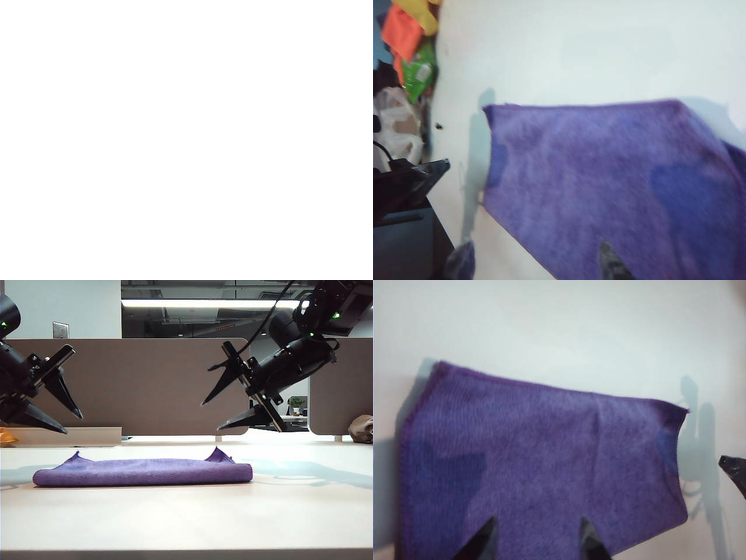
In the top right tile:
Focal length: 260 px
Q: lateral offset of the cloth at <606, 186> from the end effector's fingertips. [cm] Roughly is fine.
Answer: 4 cm to the right or so.
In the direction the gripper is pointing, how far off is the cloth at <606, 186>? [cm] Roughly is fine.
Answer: 9 cm or so.
